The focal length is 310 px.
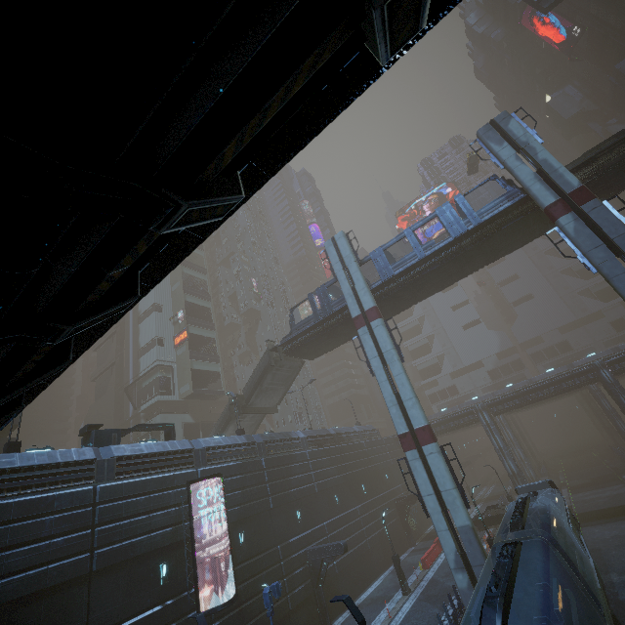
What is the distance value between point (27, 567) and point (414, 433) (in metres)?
19.7

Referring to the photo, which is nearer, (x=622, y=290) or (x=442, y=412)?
(x=622, y=290)

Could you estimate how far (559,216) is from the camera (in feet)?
59.7

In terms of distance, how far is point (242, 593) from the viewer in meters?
19.0

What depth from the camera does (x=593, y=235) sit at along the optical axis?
1708cm

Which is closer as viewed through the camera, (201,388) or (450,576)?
(450,576)

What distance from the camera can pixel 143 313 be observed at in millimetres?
50875

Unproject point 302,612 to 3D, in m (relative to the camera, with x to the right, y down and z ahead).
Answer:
(-0.71, 20.78, 21.62)

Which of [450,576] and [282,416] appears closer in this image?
[450,576]

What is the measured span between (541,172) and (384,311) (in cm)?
1420

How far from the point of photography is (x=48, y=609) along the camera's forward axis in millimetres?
12891

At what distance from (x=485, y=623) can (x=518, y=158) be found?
77.6 ft

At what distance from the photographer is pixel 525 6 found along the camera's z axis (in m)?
56.8

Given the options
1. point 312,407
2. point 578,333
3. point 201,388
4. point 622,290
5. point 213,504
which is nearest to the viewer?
point 622,290

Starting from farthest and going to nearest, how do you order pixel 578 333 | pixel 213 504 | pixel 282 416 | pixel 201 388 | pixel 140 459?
pixel 578 333 > pixel 282 416 > pixel 201 388 > pixel 213 504 > pixel 140 459

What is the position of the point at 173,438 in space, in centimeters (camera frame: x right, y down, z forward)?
(-1049, 954, 2356)

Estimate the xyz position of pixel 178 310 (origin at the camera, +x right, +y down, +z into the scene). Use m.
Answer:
(-21.56, -0.39, 50.19)

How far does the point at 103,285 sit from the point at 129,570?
20263 millimetres

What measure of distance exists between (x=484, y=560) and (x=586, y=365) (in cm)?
3165

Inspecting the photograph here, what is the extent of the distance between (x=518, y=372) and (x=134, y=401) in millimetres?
78957

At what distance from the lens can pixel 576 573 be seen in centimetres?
1451

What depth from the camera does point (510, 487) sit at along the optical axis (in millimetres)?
50812

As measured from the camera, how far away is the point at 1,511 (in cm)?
1307
